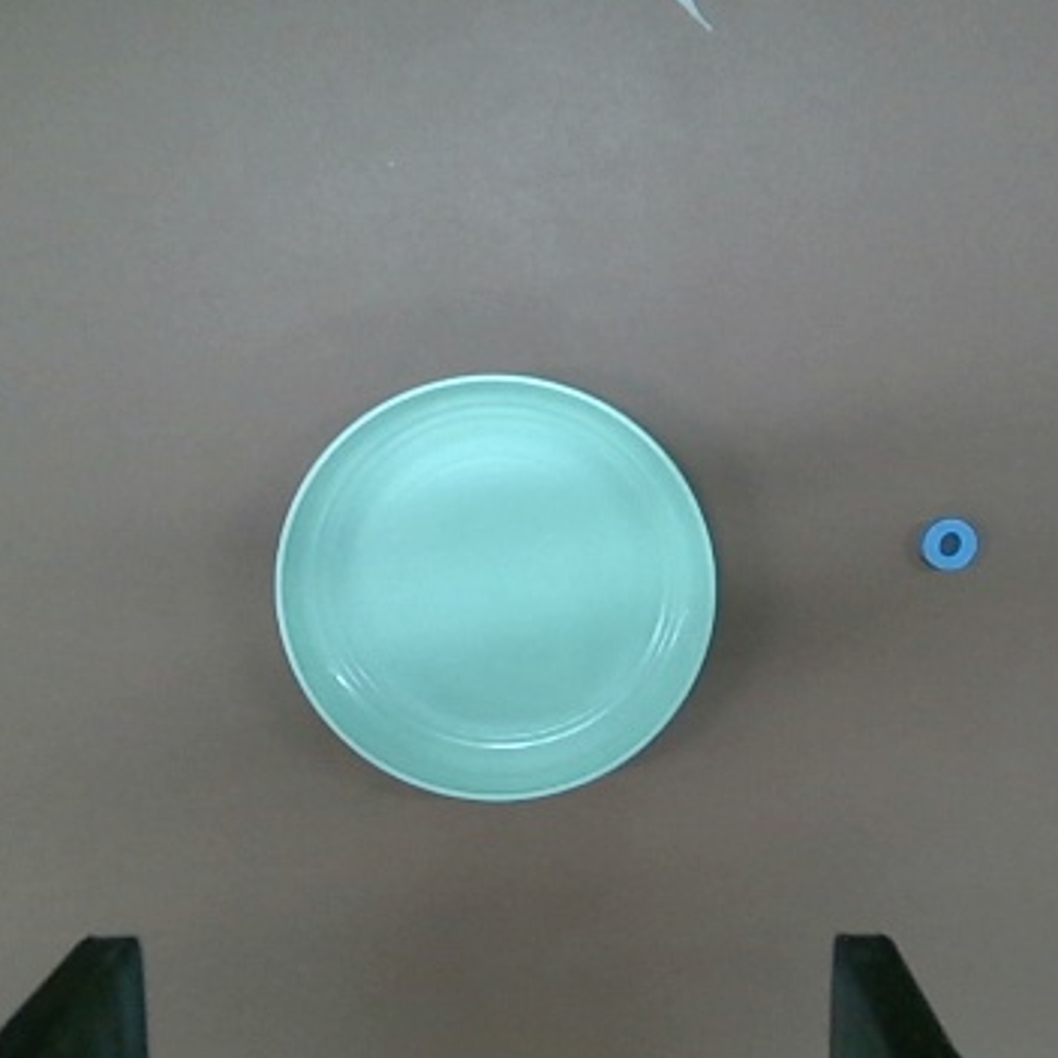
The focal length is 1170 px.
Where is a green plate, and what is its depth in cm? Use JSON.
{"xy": [491, 566], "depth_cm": 54.3}
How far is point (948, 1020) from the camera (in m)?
0.59
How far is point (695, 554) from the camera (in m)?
0.53
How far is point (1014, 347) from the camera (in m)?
0.53
